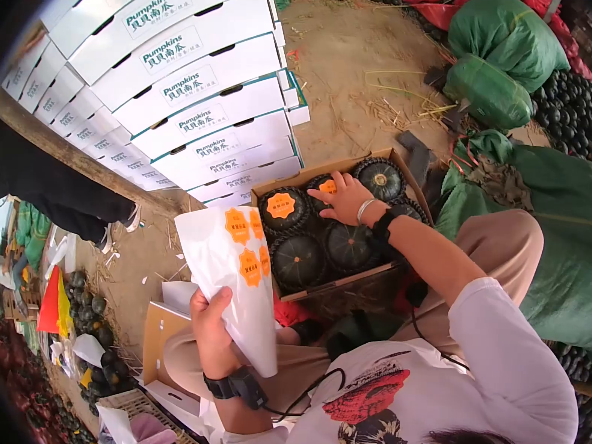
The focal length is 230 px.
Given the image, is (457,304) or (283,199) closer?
(457,304)

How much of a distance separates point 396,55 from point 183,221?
1387mm

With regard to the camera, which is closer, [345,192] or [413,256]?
[413,256]

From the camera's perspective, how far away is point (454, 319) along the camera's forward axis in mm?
221

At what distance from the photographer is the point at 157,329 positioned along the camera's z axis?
0.699 m

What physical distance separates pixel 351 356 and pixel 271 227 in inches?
12.24

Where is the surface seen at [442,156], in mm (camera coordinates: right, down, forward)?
(575, -271, 758)

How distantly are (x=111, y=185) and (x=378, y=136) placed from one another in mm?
918

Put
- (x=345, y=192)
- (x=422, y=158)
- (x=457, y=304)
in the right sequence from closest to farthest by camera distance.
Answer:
(x=457, y=304) → (x=345, y=192) → (x=422, y=158)

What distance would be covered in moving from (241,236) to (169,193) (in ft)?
2.406

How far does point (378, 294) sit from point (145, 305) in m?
0.908

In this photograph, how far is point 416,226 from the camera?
319 mm

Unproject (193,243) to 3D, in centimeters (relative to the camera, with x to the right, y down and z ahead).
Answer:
(-13.7, 2.7, 28.3)

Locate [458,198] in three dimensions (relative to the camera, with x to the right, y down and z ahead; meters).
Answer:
(0.543, -0.087, 0.631)

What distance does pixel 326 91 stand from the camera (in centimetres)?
91.4

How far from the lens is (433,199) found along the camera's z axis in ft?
2.251

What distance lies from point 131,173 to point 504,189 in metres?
1.458

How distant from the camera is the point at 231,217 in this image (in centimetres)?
34.4

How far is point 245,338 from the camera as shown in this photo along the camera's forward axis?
0.949 ft

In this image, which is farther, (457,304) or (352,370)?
(352,370)

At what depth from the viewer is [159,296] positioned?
0.782m

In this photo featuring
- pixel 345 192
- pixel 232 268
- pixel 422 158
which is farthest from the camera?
pixel 422 158

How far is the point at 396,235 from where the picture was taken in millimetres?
346
